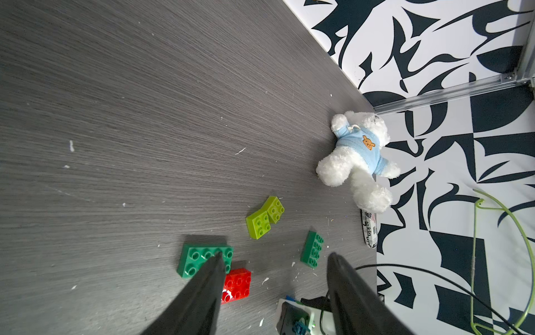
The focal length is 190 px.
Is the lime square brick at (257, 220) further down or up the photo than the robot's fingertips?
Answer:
up
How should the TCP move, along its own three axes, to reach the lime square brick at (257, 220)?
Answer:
left by 2.3 cm, down by 12.1 cm and forward by 16.0 cm
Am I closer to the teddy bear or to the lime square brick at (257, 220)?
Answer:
lime square brick
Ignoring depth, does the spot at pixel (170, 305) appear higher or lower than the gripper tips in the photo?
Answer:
lower
